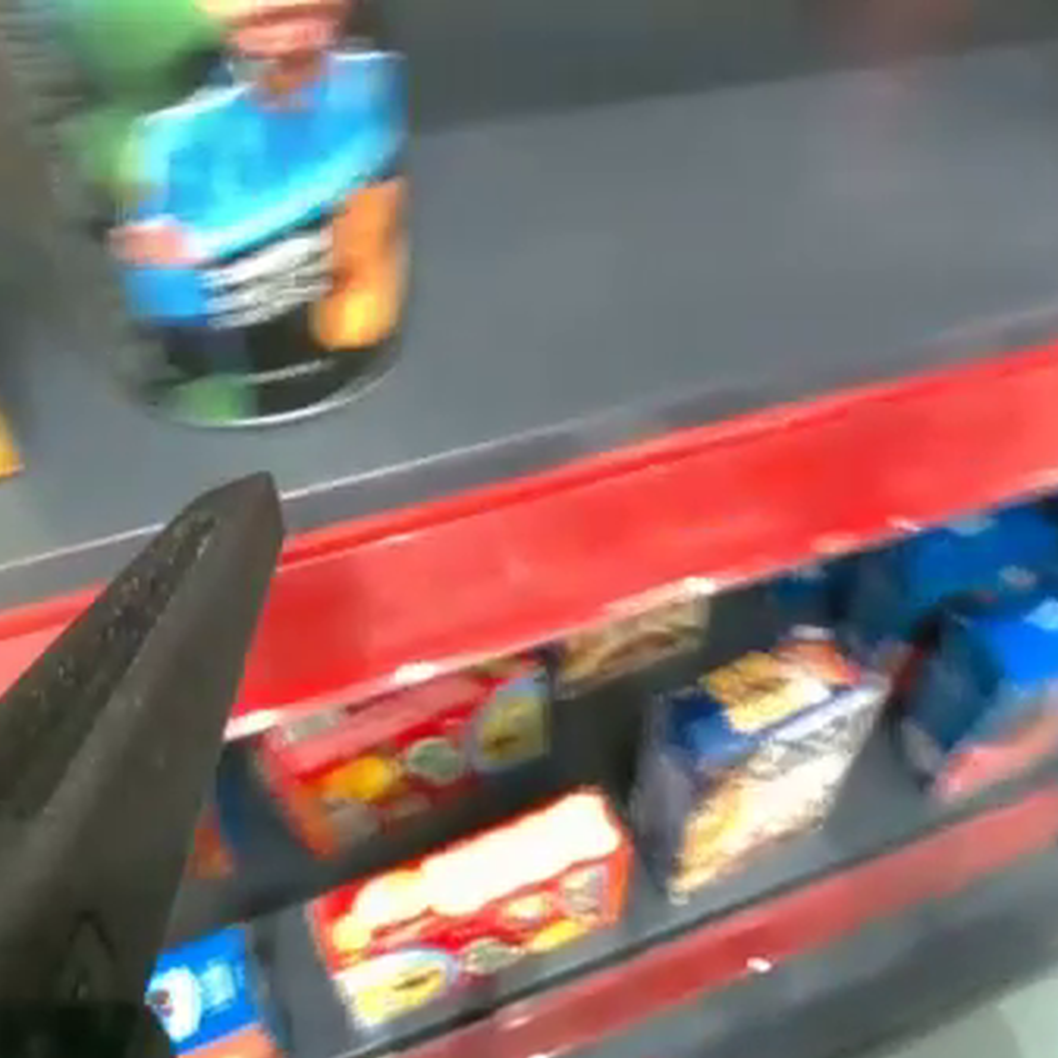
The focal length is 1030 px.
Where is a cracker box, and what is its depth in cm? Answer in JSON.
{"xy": [503, 896], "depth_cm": 46.6}
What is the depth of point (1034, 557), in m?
0.588
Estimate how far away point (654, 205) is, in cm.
28.3
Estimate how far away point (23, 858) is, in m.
0.074
